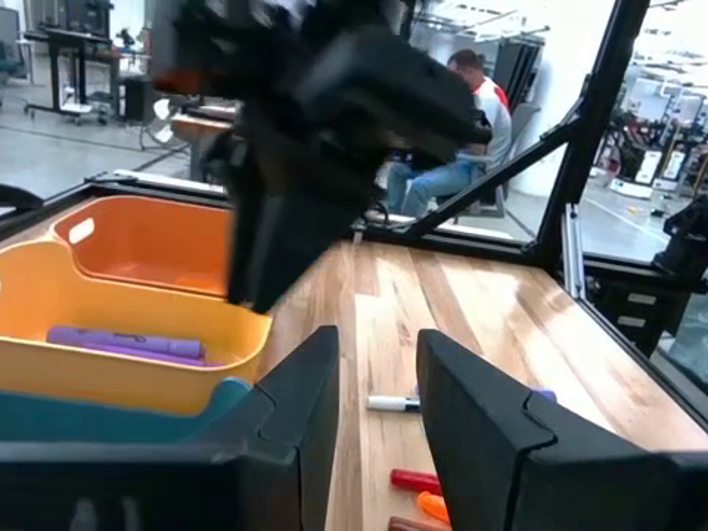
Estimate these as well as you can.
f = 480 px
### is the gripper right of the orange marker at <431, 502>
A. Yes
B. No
B

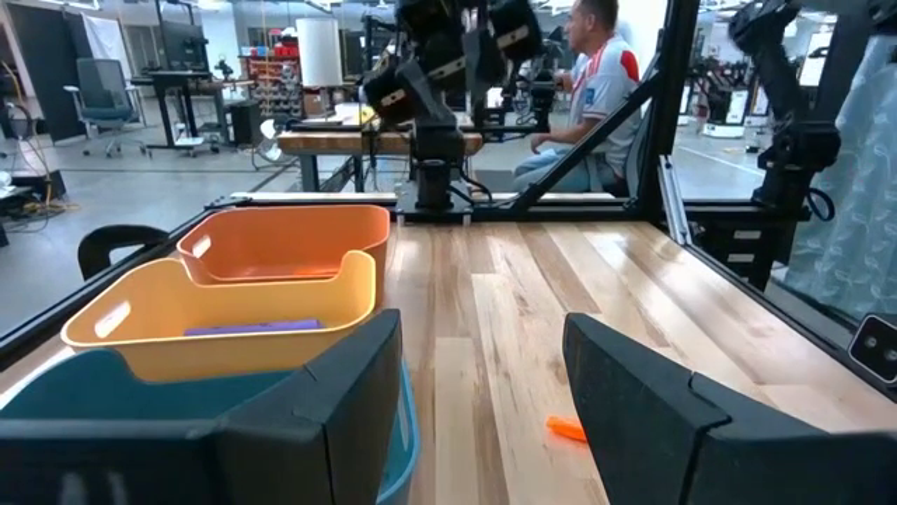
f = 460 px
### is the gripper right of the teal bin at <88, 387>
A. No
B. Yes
B

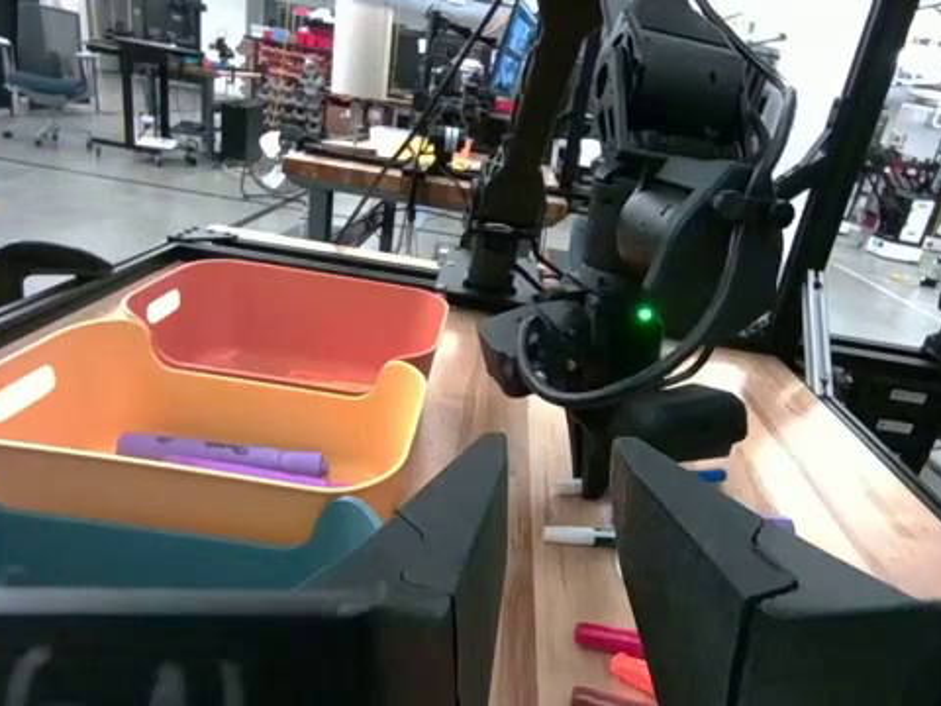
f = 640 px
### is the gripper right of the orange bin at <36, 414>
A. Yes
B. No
A

